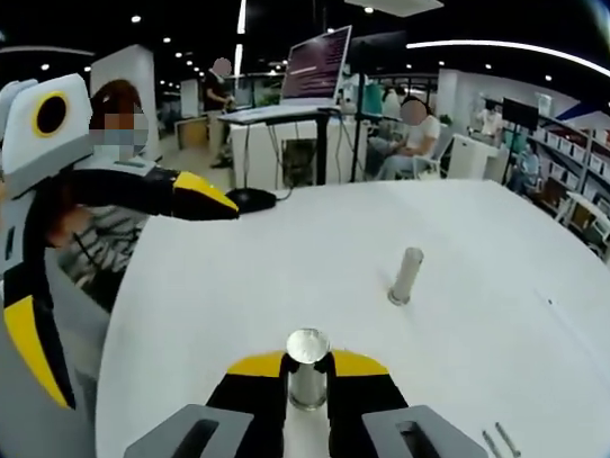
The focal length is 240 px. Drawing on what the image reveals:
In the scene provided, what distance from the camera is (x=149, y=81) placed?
303.3 centimetres

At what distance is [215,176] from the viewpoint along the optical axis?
3.016 m

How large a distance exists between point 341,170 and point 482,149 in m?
2.172

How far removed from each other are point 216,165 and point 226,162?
6.55 inches

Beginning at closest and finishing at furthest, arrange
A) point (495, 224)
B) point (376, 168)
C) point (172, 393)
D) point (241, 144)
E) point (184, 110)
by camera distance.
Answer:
point (172, 393) < point (495, 224) < point (241, 144) < point (376, 168) < point (184, 110)

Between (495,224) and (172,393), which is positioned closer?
(172,393)

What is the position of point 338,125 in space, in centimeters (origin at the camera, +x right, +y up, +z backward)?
(27.8, 87.5, -186.6)

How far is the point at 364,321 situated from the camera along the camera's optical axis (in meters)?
0.220

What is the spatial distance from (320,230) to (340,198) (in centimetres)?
13.5

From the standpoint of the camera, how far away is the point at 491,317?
206 millimetres

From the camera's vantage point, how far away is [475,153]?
2421mm

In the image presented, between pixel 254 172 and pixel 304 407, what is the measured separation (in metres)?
1.961

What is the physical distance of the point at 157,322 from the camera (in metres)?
0.204

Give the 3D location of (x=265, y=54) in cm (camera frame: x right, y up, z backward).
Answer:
(-83.4, 378.1, -408.3)

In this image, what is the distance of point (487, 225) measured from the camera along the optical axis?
408mm

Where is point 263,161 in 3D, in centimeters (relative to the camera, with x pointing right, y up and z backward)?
(-33.6, 56.1, -190.1)

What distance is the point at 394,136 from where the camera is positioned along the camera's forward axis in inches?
102.61

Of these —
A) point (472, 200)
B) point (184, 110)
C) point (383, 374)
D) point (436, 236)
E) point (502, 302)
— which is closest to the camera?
point (383, 374)

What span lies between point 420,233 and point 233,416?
38.8cm

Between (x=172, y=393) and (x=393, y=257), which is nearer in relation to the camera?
(x=172, y=393)

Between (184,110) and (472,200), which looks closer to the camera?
(472,200)

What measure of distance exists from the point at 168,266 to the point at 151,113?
15.223 feet

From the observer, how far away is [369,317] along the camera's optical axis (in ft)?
0.731
